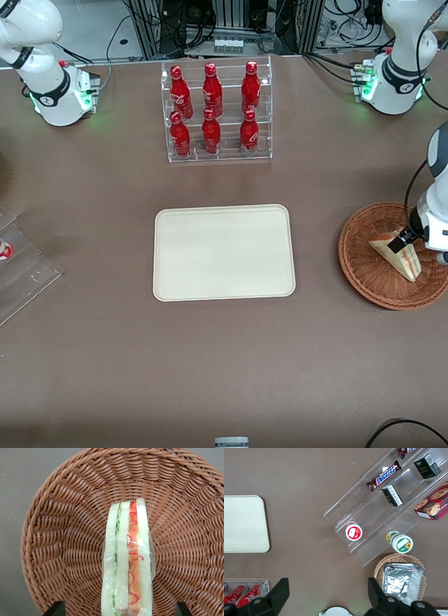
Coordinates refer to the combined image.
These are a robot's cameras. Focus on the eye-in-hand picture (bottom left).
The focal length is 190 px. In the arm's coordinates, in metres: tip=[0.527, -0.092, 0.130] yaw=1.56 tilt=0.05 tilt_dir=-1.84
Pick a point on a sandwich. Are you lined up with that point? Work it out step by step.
Sandwich: pixel (126, 571)
Going straight down, the gripper lands at: (122, 601)
Offset right in the picture ≈ 0.003 m
Offset up in the picture ≈ 0.022 m
Picture right, in the arm's axes = (cos(yaw), sin(yaw)) = (cos(1.56), sin(1.56)) = (0.011, 1.000)
Picture up, in the arm's axes = (-sin(yaw), cos(yaw)) = (-1.000, 0.011)
Move = offset right × picture right + offset up × picture up = 0.003 × (0.011, 1.000) + 0.022 × (-1.000, 0.011) = (-0.022, 0.003) m
Target = tip + move = (0.527, -0.092) + (-0.022, 0.003) = (0.505, -0.089) m
Length of the move = √((-0.022)² + 0.003²) = 0.022 m
Lined up (within 0.02 m)? 0.022 ≥ 0.02, so no
